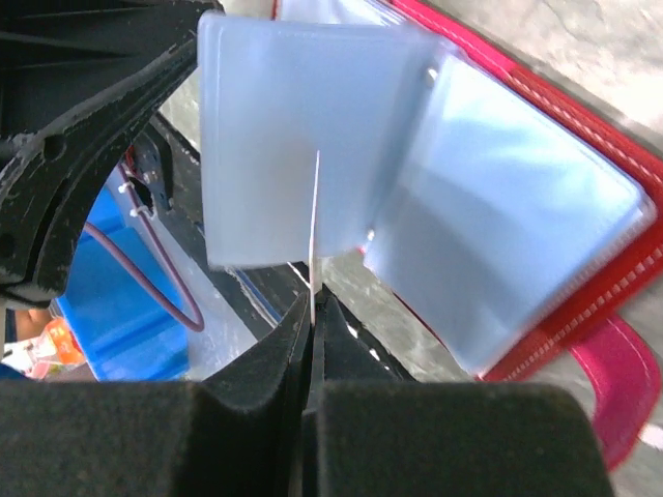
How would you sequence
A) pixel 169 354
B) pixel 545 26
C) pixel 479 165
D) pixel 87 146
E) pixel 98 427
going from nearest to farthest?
pixel 98 427 < pixel 545 26 < pixel 479 165 < pixel 87 146 < pixel 169 354

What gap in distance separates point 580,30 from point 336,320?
89 millimetres

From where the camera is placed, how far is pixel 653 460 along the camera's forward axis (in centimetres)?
13.2

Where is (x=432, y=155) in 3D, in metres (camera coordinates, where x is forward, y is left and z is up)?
(0.139, -0.031, 0.029)

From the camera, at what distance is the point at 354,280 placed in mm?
221

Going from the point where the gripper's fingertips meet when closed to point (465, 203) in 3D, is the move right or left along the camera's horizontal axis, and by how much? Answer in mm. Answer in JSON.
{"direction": "right", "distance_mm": 45}

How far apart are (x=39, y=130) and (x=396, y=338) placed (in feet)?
0.536

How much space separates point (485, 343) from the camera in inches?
5.91

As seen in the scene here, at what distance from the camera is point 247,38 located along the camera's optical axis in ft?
0.376

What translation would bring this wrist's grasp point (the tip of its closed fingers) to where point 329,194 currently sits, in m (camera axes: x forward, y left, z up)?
(0.003, -0.004, 0.036)

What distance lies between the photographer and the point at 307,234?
16.2cm

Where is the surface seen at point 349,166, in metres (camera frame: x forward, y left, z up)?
(0.147, -0.006, 0.027)

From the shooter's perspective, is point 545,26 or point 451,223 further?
point 451,223

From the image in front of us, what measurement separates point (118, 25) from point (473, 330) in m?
0.166

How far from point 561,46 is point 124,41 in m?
0.142

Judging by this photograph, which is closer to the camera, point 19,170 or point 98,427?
point 98,427

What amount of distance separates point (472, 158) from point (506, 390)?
10.6 centimetres

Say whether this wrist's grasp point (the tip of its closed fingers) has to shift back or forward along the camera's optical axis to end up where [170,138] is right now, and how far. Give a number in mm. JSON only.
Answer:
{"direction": "forward", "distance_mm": 192}

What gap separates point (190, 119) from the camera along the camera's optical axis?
0.300 m

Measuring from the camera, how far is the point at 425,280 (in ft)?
0.527

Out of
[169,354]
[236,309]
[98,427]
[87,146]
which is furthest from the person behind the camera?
[169,354]

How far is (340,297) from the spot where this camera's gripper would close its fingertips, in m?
0.090

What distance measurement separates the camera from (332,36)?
4.70 inches

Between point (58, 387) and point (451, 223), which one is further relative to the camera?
point (451, 223)

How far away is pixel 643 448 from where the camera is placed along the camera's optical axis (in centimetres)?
13.2

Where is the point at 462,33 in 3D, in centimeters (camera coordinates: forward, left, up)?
(12.1, -3.6, 5.8)

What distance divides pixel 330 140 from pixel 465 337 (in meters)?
0.081
